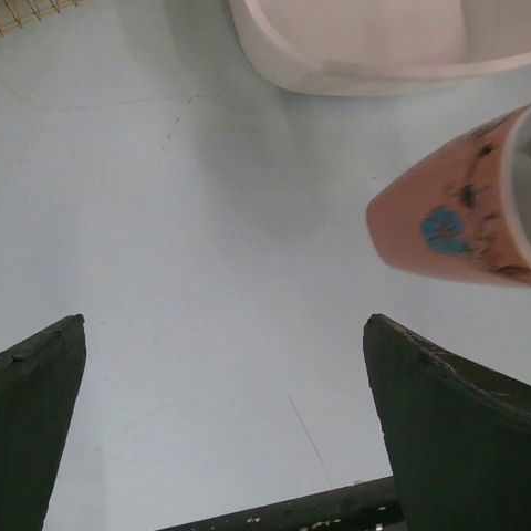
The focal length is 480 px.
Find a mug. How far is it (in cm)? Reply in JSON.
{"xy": [488, 220], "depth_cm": 19.7}
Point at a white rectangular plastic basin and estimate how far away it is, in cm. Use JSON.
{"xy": [383, 41], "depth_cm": 41.5}
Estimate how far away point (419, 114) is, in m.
0.414
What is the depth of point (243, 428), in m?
0.343
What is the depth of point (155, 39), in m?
0.369
